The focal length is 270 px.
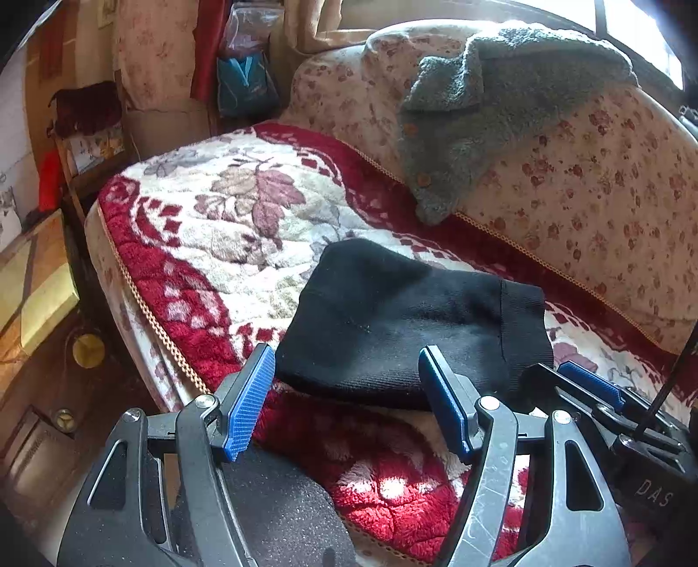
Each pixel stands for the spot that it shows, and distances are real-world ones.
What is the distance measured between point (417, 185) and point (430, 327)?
0.35 m

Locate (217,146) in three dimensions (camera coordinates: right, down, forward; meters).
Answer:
(-0.271, -0.295, 0.467)

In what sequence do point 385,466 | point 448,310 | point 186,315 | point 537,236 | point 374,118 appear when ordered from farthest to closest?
point 374,118
point 537,236
point 186,315
point 448,310
point 385,466

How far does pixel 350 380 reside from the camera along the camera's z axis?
0.568 ft

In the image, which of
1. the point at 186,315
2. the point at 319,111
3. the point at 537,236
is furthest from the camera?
the point at 319,111

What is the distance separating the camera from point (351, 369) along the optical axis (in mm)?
183

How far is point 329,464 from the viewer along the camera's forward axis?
0.593 feet

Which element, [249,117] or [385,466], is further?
[249,117]

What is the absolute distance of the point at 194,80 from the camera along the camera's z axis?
61.0 cm

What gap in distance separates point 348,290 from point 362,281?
0.02 meters

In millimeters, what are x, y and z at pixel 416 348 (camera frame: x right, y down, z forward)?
(56, 50, 205)

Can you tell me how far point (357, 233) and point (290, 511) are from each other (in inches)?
16.11

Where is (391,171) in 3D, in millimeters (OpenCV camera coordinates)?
(94, -237, 518)

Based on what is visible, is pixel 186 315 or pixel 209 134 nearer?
pixel 186 315

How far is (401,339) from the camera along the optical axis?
0.22m

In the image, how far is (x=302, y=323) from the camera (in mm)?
199

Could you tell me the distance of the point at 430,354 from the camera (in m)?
0.11

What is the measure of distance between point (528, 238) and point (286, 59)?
0.90 m

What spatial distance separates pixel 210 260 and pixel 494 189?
49.6 cm

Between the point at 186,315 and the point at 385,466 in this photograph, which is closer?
the point at 385,466

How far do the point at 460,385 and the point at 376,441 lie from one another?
0.14 metres

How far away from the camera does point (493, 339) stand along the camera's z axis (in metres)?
0.21

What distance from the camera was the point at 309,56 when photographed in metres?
0.60
